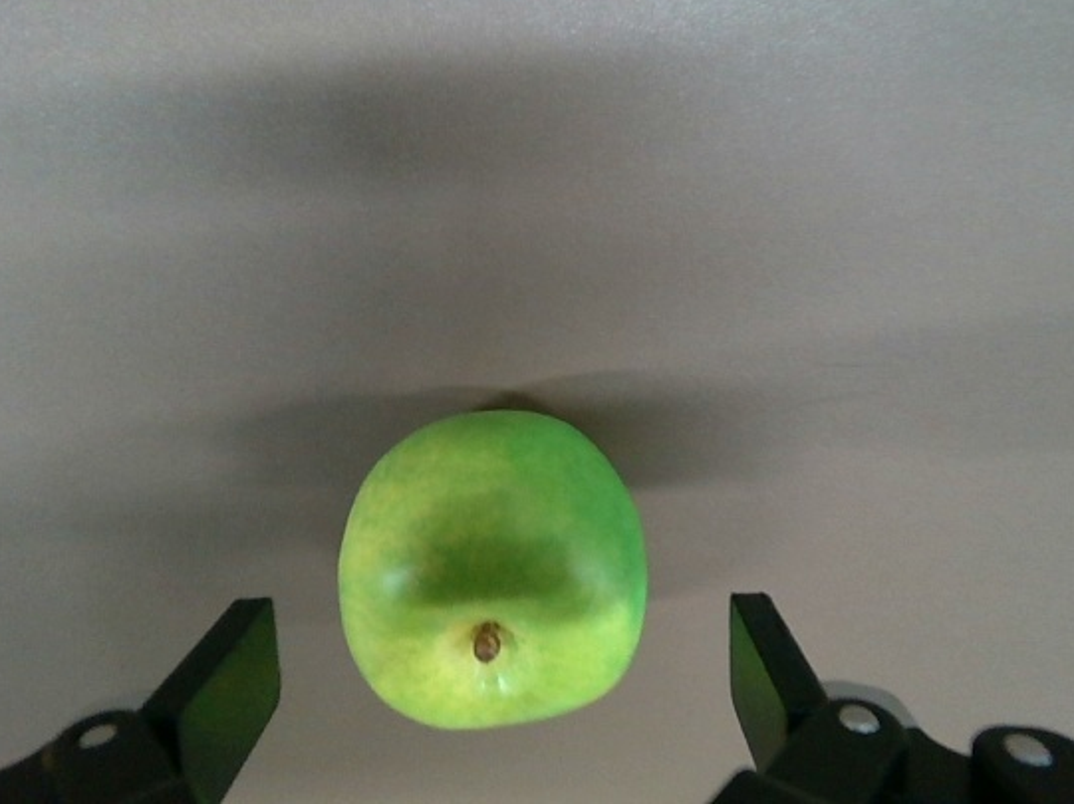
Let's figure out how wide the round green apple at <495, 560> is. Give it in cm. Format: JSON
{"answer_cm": 7.5}

